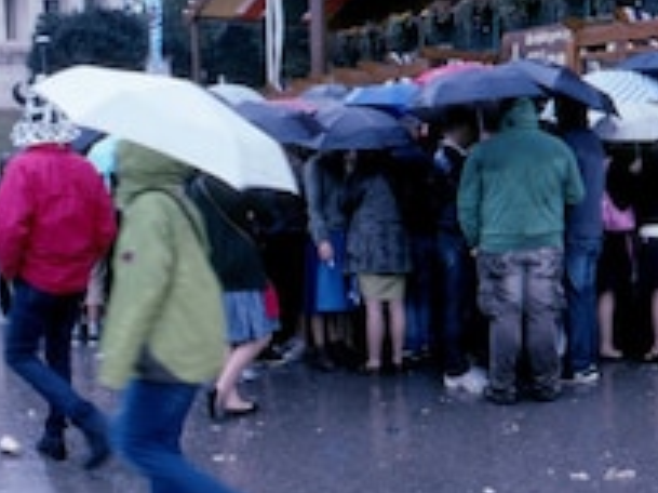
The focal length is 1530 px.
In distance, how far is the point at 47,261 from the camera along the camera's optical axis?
6345 mm

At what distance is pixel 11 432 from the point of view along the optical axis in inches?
314

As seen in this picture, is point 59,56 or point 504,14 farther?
point 59,56

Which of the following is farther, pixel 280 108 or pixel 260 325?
pixel 280 108

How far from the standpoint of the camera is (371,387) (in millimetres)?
8901

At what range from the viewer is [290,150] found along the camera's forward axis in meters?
9.47

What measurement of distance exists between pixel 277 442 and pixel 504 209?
67.3 inches

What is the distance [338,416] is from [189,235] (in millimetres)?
3412

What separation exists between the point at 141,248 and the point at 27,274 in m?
1.73

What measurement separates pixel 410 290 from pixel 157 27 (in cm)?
1548

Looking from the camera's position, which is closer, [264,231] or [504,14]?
[264,231]

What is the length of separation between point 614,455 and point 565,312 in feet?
6.99

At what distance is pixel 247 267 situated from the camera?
17.5ft

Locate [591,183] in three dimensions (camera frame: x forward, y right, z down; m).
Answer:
(8.61, 1.49, -0.36)

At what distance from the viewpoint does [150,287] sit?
471cm

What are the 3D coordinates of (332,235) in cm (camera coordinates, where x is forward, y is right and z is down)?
(913, 2, -7)

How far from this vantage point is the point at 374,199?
28.9 feet

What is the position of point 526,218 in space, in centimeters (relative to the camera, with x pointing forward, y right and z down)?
(794, 103, -15)

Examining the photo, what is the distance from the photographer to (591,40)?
15.2 meters

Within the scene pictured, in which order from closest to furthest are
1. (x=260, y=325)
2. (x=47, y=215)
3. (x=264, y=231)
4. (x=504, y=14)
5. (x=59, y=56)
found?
(x=47, y=215), (x=260, y=325), (x=264, y=231), (x=504, y=14), (x=59, y=56)

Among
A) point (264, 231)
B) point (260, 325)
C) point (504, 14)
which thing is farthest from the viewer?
point (504, 14)

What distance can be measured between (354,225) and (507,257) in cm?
113

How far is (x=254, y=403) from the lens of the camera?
838 cm
